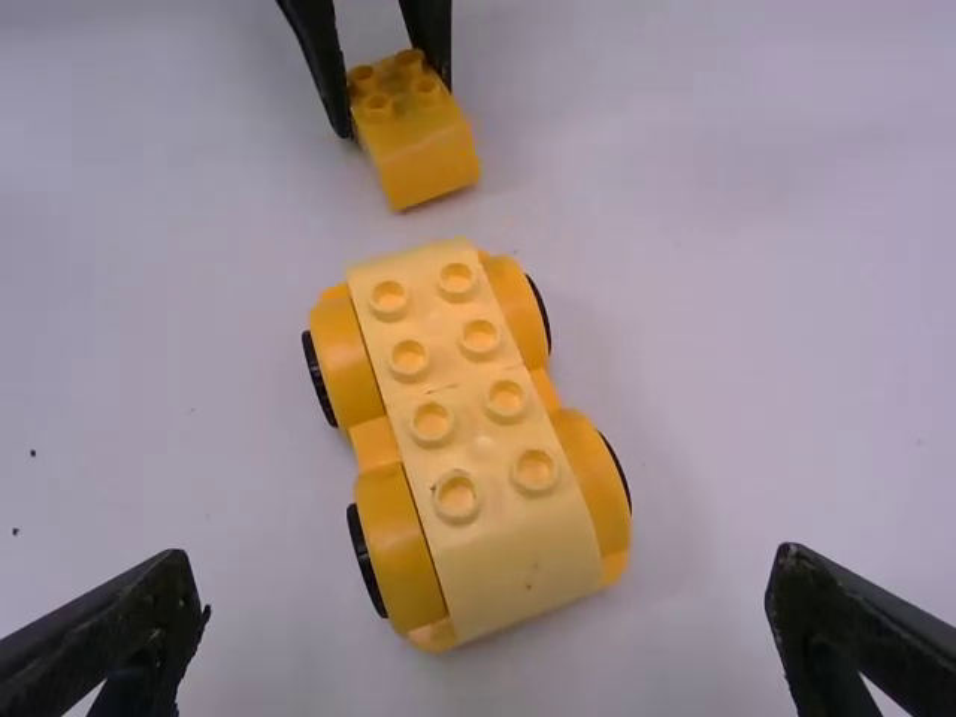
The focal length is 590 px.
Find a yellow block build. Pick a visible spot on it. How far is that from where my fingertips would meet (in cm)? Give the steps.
Where the fingertips would meet: pixel (484, 580), depth: about 9.5 cm
Yellow block build: pixel (489, 516), depth: about 11.3 cm
Ahead = object depth - fingertip depth = 11.3 - 9.5 = 1.8 cm
Right of the fingertips: about 0.1 cm
Down from the fingertips: about -0.6 cm
Straight-line distance = sqrt(ahead^2 + right^2 + down^2) = sqrt(1.8^2 + 0.1^2 + (-0.6)^2) = 1.9 cm
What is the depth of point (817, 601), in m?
0.080
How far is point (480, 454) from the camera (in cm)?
11.8
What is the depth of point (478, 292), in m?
0.137
